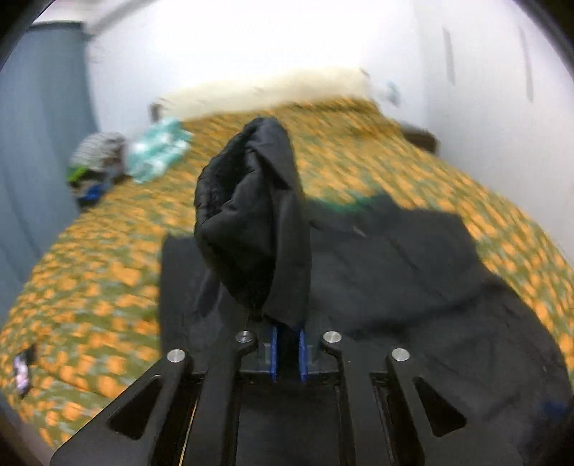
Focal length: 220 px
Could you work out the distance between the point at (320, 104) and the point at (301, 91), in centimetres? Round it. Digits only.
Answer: 18
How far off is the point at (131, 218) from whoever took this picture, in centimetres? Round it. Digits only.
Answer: 69
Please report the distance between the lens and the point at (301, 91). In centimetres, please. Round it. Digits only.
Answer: 131
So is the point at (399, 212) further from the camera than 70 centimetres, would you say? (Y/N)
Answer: N
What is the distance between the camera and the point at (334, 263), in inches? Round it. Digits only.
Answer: 14
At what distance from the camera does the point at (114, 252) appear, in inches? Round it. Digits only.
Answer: 20
